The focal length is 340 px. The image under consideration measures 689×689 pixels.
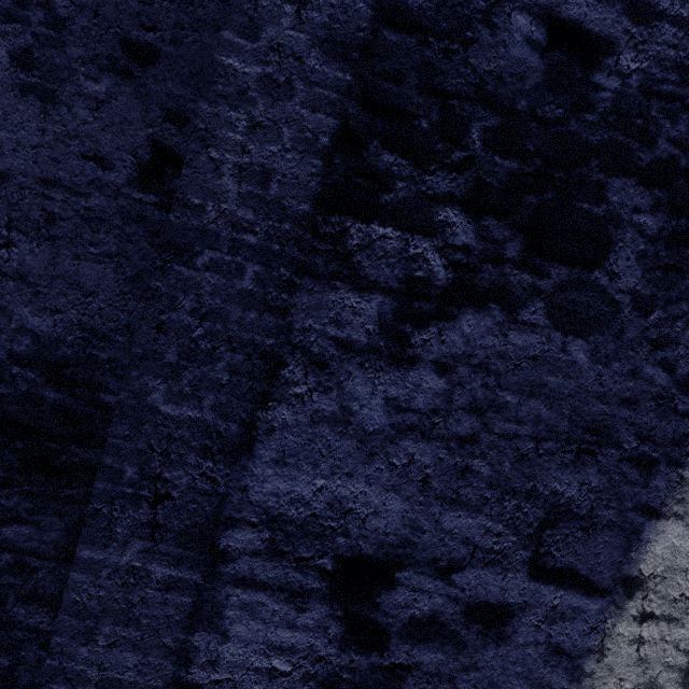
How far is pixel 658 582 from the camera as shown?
1.26 meters

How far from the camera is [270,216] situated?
114 cm

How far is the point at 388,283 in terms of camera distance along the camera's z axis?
117 centimetres

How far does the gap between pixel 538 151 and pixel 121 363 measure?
2.13m

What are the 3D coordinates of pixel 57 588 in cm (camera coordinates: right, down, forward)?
(-159, 135, 190)

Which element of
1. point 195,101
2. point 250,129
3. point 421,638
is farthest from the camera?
point 195,101

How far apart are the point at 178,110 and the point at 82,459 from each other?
1922 millimetres

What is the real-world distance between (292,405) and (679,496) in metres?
1.44

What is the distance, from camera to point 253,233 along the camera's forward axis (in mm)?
1137

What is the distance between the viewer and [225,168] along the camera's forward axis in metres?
1.12

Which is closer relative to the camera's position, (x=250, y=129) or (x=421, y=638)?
(x=250, y=129)

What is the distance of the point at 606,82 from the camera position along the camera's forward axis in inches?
46.8

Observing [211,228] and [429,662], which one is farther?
[429,662]

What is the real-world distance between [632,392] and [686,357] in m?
0.23

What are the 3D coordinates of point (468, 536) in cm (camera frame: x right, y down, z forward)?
(44, 68, 121)

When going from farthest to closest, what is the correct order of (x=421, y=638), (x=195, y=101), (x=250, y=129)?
(x=195, y=101) → (x=421, y=638) → (x=250, y=129)

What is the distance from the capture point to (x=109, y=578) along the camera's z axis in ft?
3.76

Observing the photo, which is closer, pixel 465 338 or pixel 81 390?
pixel 465 338

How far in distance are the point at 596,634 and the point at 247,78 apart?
229 centimetres

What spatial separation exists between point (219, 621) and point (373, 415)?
875mm

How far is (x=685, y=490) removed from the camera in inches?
49.4

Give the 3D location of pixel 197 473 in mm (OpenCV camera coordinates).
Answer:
(-491, 430, 1151)

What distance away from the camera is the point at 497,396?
3.95 feet
